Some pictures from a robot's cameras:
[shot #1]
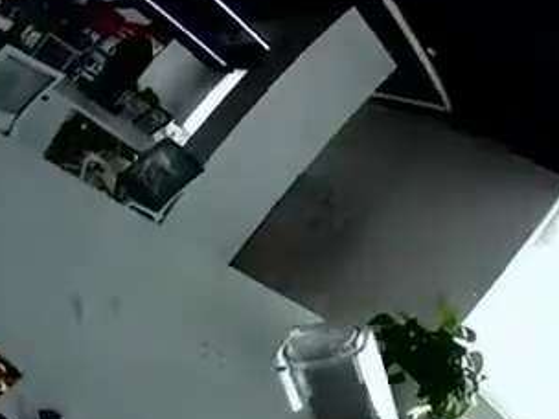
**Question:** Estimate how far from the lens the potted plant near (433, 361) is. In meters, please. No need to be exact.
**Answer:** 0.9

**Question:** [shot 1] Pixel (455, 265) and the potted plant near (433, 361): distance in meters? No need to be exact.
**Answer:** 1.9

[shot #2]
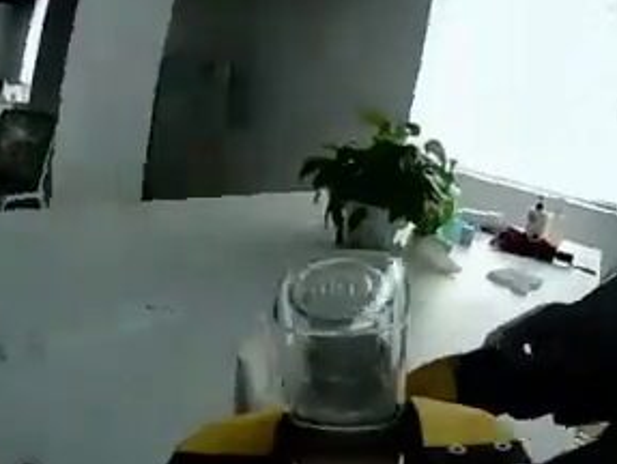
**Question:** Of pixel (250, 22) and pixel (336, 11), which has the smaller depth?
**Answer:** pixel (336, 11)

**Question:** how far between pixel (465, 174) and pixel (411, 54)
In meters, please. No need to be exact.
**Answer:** 0.8

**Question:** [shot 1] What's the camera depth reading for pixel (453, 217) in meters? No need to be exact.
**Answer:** 2.8

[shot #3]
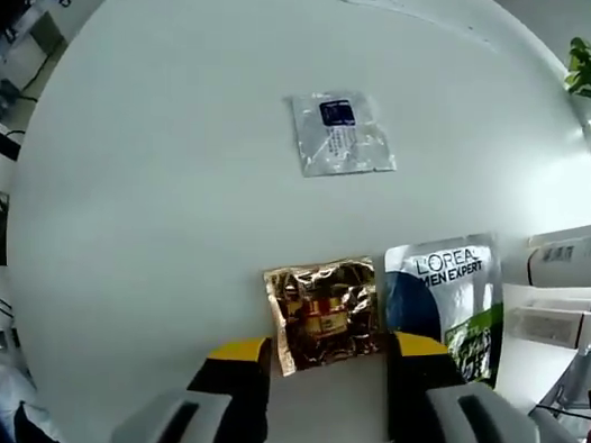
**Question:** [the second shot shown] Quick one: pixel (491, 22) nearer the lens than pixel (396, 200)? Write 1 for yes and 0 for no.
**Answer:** 0

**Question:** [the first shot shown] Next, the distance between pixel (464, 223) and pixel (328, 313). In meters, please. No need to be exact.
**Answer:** 1.3

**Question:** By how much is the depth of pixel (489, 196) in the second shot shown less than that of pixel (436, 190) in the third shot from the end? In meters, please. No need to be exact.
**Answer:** 0.7

